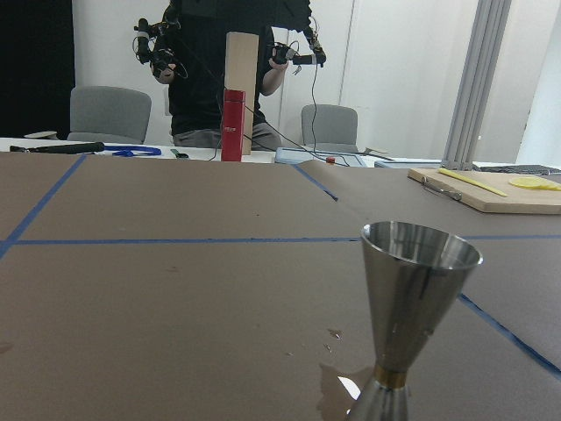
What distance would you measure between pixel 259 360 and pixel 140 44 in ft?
4.86

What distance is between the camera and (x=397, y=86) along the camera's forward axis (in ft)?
9.65

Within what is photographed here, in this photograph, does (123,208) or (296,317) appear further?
(123,208)

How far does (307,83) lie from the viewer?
2.74 metres

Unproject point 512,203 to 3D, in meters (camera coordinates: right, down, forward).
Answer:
(0.376, -0.016, 0.662)

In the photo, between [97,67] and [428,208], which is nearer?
[428,208]

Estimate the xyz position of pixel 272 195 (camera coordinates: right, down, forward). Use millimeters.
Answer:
(-14, -27, 632)

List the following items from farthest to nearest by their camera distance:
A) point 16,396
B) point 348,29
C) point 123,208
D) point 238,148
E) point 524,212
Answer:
point 348,29 → point 238,148 → point 524,212 → point 123,208 → point 16,396

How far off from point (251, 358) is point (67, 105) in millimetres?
2381

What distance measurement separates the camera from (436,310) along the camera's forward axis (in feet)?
0.51

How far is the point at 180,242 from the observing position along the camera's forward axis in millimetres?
432

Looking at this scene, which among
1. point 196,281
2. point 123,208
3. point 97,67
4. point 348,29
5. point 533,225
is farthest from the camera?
point 348,29

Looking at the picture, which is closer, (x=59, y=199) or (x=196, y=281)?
(x=196, y=281)

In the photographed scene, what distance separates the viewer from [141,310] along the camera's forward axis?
0.31 meters

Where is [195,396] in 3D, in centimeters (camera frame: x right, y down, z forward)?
(-4.9, 10.5, 23.2)

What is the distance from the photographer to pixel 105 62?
2.35 metres

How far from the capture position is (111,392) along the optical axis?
0.23 m

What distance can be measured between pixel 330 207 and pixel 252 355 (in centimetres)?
36.0

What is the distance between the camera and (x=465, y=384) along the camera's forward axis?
0.867 feet

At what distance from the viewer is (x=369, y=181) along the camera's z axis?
0.78 m

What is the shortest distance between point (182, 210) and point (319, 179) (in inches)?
12.22

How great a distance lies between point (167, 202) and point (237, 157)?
0.70m

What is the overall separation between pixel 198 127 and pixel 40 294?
58.55 inches
